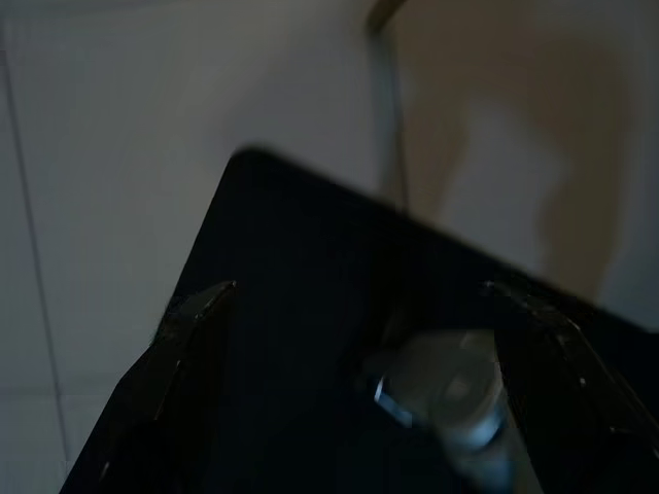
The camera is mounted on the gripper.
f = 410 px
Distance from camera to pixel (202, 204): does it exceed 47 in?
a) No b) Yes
a) No

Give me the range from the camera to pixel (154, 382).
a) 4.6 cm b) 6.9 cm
b) 6.9 cm

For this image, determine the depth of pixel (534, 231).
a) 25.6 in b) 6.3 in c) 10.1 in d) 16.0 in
a) 25.6 in

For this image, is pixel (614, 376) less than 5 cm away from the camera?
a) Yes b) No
b) No

